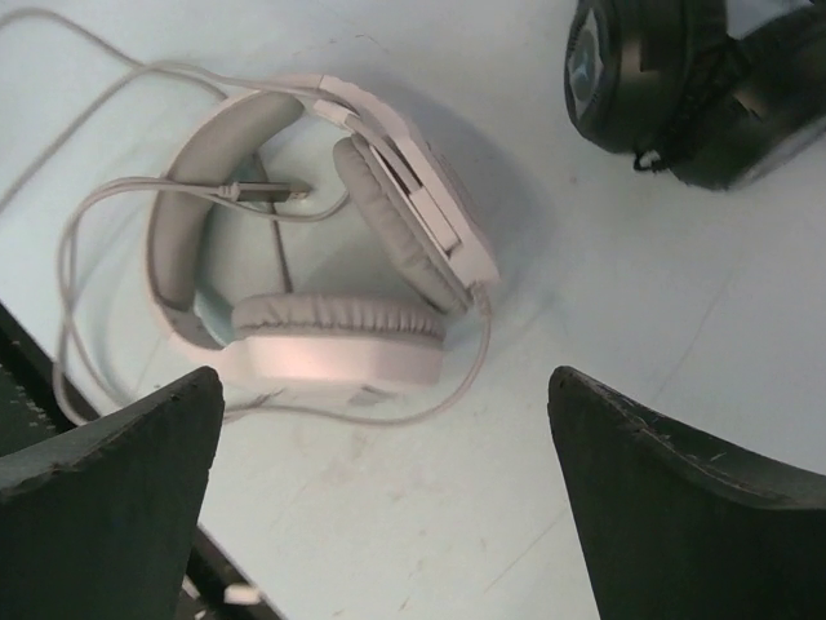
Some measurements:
- Which way, right or left in the camera's view, would the straddled ear cup at (416, 258) move if kicked on the side turned away from the black earcup at (781, 89)?
= right
- Moving a pointer rightward across the image, is the white headset at (347, 345) reached after the black earcup at (781, 89)?
= no
